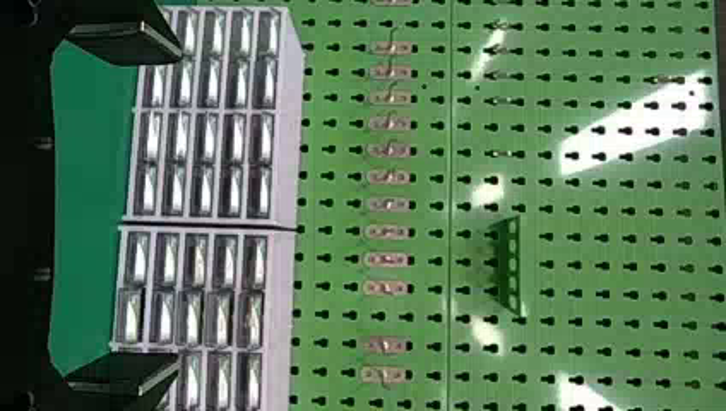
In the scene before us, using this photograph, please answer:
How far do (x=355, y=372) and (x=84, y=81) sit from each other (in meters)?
0.594

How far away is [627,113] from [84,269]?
2.961ft

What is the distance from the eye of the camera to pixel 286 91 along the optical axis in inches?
22.55

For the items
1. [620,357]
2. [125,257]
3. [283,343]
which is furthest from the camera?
[620,357]

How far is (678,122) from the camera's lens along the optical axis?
0.672 metres

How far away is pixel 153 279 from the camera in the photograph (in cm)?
50.6

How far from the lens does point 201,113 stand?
54.1 cm

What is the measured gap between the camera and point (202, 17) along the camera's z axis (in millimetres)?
549

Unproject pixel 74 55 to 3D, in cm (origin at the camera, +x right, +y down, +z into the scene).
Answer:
(-35.5, -18.8, 44.7)

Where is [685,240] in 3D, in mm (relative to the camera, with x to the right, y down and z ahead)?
(579, 57, 660)

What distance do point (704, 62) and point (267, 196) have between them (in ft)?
2.703

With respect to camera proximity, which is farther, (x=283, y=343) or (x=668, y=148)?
(x=668, y=148)

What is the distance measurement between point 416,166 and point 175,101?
40.6 cm

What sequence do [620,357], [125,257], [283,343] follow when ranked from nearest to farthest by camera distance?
1. [125,257]
2. [283,343]
3. [620,357]

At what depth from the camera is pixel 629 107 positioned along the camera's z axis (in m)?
0.689

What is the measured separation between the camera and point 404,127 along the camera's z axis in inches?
26.89

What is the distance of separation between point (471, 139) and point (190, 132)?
471mm

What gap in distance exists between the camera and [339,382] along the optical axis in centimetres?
64.3

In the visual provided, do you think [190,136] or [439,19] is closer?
[190,136]

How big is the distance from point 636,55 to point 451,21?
352 millimetres

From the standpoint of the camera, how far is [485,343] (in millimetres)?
643

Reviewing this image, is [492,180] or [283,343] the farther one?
[492,180]

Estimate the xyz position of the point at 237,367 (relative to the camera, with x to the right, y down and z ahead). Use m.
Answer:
(-0.173, 0.215, 0.499)
